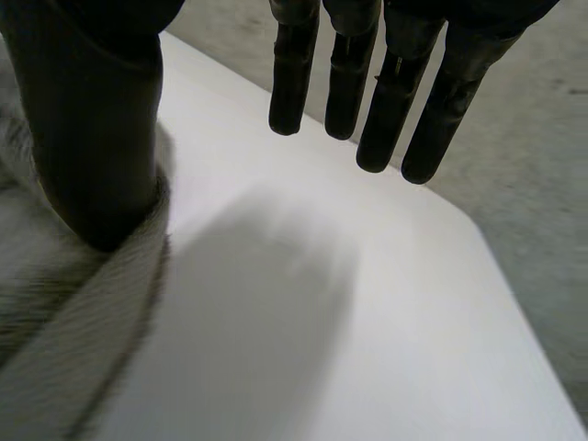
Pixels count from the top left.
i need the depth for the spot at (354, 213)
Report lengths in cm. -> 33.0
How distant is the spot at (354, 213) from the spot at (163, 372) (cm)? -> 23.5
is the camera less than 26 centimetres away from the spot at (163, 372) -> yes
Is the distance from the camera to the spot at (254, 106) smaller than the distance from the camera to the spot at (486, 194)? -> yes
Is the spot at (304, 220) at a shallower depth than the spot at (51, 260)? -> no
